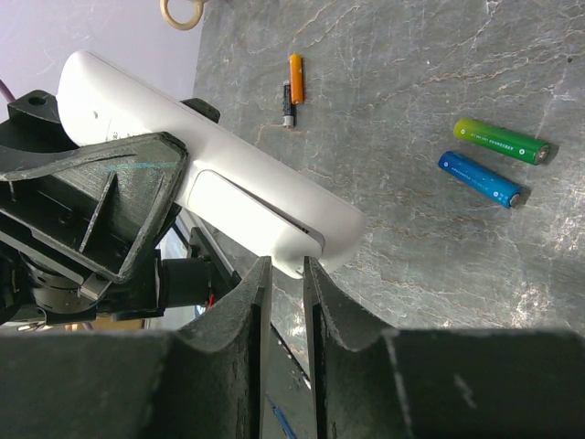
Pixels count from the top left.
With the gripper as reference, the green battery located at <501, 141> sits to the right.
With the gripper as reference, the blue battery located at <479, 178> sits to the right.
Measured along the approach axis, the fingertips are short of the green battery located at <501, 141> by 4.7 centimeters.
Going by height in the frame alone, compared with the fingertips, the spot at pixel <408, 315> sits lower.
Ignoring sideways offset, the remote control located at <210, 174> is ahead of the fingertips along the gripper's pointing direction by 2.4 centimeters.
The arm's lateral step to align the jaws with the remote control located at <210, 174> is 2.9 centimeters left.
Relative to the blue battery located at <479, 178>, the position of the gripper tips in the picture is lower.
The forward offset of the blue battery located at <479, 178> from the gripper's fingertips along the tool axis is 4.1 centimeters.
